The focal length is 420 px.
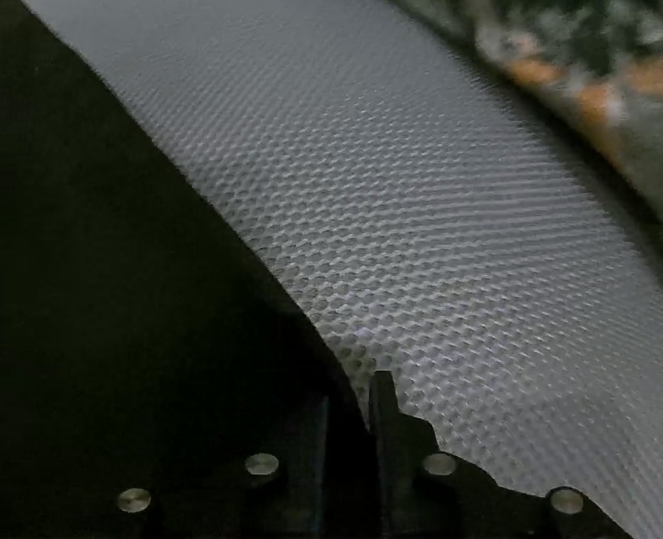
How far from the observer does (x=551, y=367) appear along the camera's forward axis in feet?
0.51

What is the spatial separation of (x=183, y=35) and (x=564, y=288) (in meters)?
0.27

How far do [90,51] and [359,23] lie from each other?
0.19 m

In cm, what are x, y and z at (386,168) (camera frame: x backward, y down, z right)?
(-19.1, -4.7, 2.5)

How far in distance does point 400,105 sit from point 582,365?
6.19 inches

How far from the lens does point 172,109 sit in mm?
204

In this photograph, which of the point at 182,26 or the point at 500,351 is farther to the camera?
the point at 182,26

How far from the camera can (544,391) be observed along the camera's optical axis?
15.2 cm

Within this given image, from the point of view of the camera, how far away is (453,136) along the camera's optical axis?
0.20 m

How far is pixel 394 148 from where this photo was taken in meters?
0.20

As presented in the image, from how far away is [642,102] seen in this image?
0.15 metres

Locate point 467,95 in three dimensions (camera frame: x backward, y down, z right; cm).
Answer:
(-21.5, -9.9, 7.6)

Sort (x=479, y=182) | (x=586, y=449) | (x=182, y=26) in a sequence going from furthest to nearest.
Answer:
(x=182, y=26)
(x=479, y=182)
(x=586, y=449)

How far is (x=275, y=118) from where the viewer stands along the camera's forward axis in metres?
0.20

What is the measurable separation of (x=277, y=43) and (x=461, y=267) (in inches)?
6.77

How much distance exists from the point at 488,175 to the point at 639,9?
0.406 feet

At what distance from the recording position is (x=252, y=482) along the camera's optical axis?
71mm

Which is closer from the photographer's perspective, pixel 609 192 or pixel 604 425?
pixel 604 425

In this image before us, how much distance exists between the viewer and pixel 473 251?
0.18 m

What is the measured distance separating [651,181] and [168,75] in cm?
27.2

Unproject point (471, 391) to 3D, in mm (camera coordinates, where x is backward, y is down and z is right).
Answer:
(-152, 47, 54)

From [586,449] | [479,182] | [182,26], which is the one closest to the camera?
[586,449]
